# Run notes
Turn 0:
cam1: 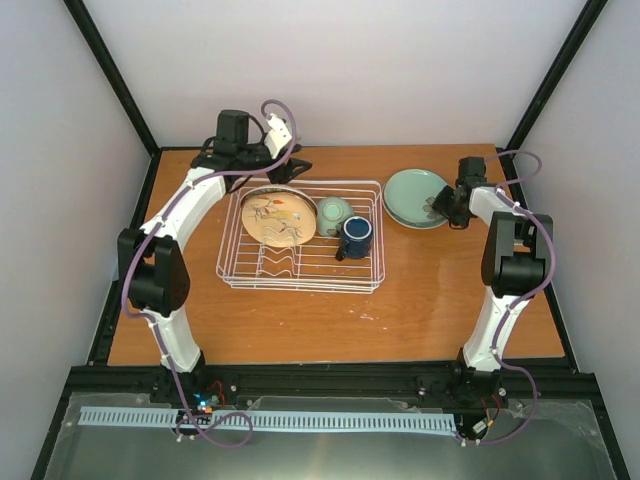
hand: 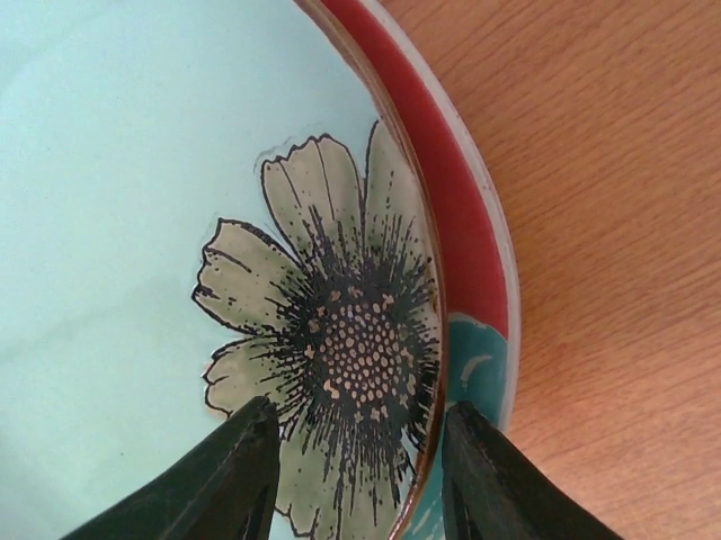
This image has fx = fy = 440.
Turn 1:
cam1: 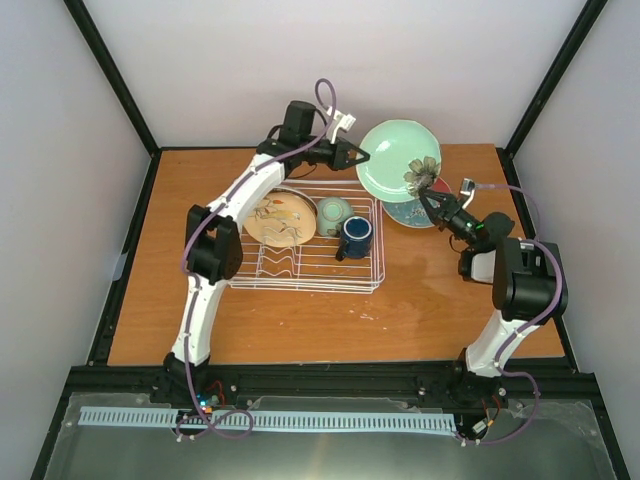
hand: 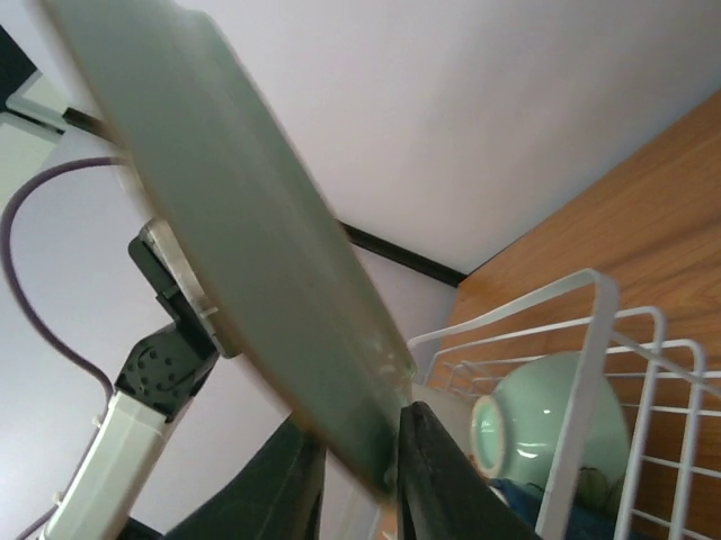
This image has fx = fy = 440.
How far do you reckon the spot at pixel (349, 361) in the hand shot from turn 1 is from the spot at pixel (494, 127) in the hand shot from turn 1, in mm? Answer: Straight line: 485 millimeters.
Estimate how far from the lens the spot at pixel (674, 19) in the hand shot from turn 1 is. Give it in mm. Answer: Approximately 339 millimeters.
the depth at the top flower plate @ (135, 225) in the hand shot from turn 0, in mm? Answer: 137 millimeters, roughly.
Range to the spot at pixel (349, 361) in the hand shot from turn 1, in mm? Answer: 98 millimeters or so.
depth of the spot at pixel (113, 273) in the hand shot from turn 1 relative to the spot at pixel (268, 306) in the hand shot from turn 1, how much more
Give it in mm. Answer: The gap is 810 millimeters.
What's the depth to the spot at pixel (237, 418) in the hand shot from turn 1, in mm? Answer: Roughly 856 millimeters from the viewpoint.
